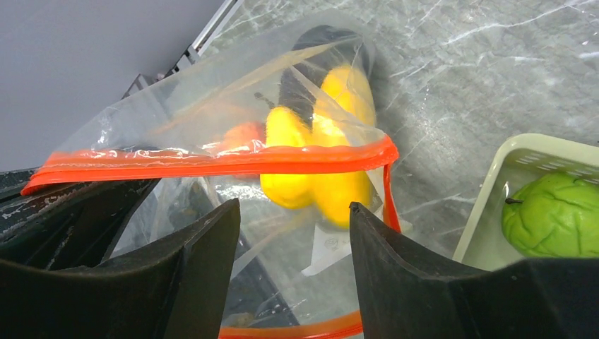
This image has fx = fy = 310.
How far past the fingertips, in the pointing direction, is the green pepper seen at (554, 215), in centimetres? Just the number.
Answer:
2.4
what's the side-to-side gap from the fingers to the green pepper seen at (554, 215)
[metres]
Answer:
0.170 right
